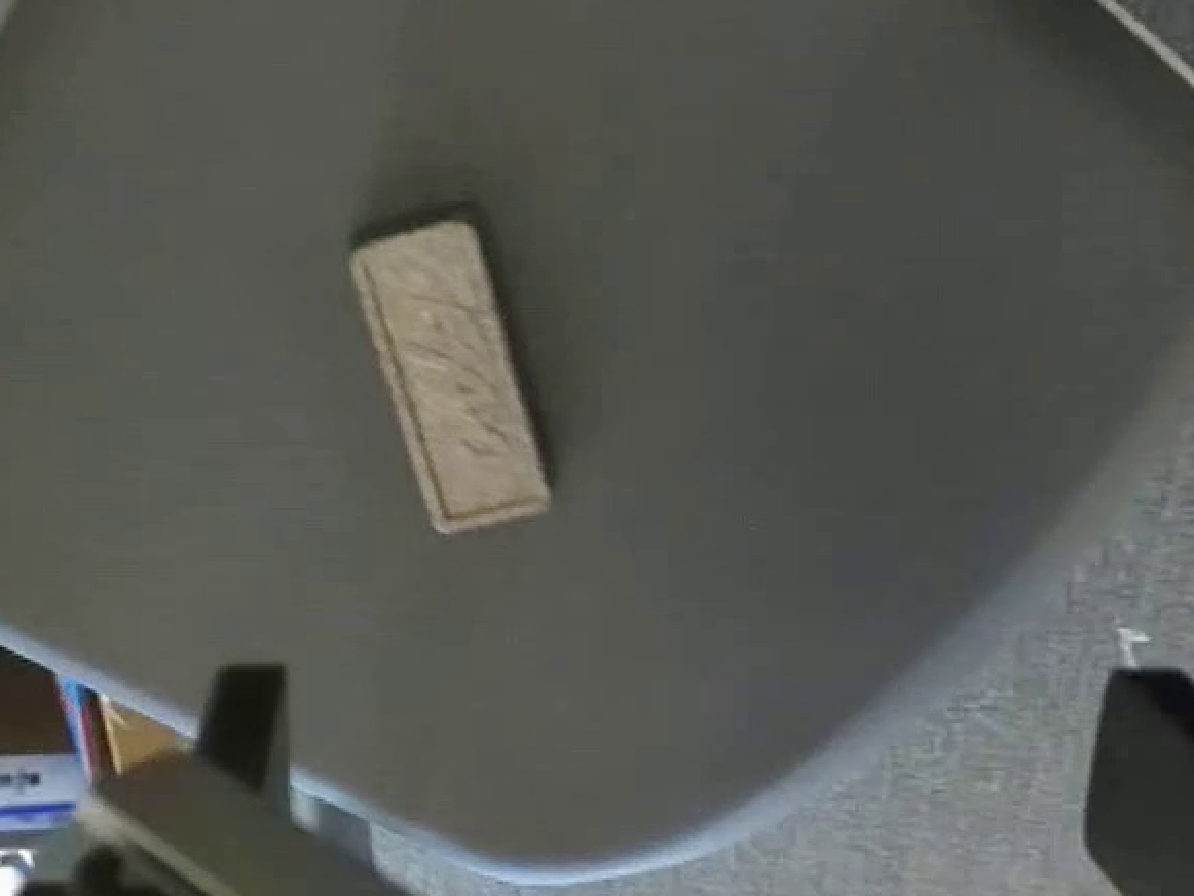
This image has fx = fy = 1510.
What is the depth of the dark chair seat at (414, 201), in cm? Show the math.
Physical span ≈ 46.7 cm
Edge pixels: (12, 9), (1095, 526)
Span in pixels = sqrt((1095 - 12)^2 + (526 - 9)^2) = 1200 px
Depth = focal length * physical span / span in pixels = 1510 * 46.7 / 1200 = 58.8 cm
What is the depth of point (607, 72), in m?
0.54
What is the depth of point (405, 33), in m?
0.55
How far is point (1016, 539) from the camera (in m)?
0.60
